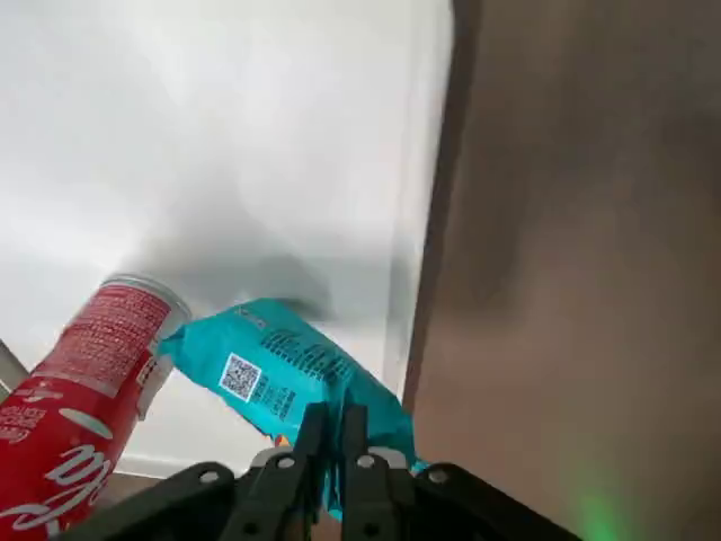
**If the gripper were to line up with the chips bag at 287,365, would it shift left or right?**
Left

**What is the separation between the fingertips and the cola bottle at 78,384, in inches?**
4.4 in

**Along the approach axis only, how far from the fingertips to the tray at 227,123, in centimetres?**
2.2 cm

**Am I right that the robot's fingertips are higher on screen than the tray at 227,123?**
No

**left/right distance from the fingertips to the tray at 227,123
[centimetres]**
4.3 cm left

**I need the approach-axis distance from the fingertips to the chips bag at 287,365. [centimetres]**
0.6 cm

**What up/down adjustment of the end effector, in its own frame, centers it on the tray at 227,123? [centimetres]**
10.9 cm up

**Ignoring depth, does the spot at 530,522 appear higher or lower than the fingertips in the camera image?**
Lower

